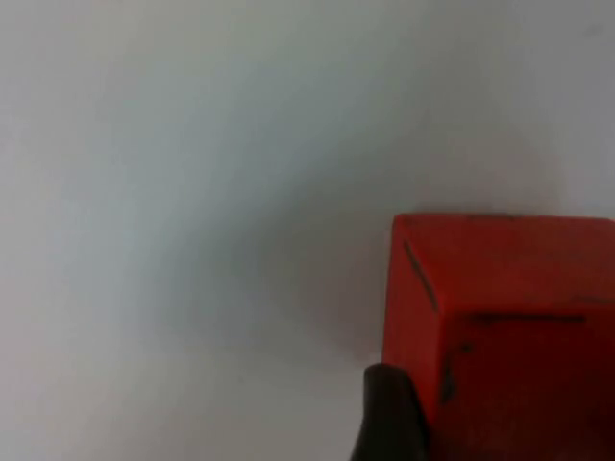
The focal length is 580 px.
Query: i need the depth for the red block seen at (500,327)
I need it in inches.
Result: Approx. 3.7 in
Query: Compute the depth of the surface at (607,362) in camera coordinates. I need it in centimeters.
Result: Approx. 9.4 cm
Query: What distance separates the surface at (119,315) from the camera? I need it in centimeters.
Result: Approx. 14.3 cm
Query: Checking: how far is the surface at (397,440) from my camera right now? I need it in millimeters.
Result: Approx. 83 mm
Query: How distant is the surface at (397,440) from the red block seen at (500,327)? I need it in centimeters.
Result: Approx. 2.5 cm
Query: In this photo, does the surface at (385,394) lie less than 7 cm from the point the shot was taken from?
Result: No
